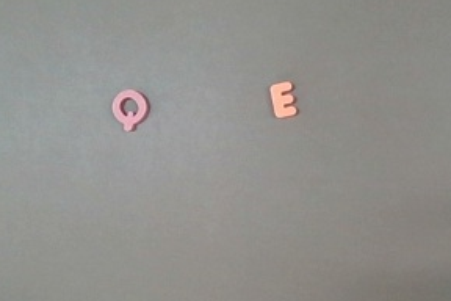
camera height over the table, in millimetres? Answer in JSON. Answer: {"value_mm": 582}
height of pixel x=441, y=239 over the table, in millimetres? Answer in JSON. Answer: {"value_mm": 0}
